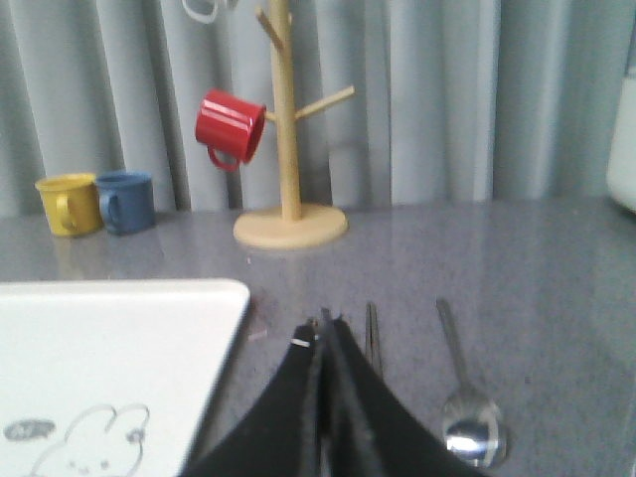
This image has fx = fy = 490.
- pre-approach end effector alignment for the white plate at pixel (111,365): left: 6.1 inches, down: 6.0 inches
- jaw tips to the white plate forward along the gripper's axis: 8.1 inches
